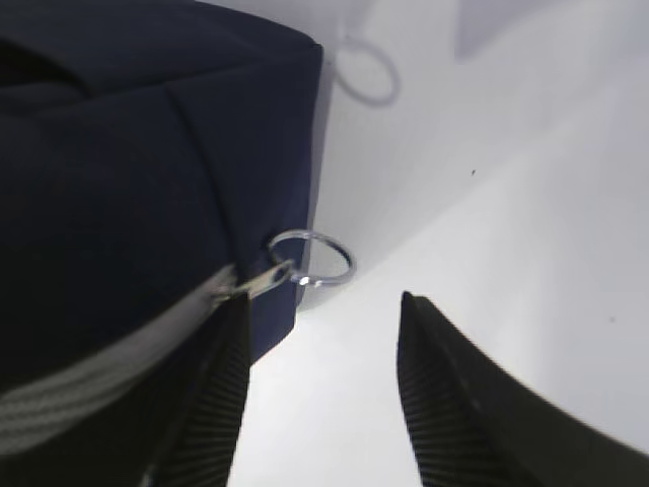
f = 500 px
I want to know how far the spot at pixel (216, 408) is from the camera.
0.091 m

Please report the distance between the lens and the spot at pixel (327, 379).
0.249 m

Is the spot at pixel (156, 418) or the spot at pixel (214, 324) the nearer one?
The spot at pixel (156, 418)

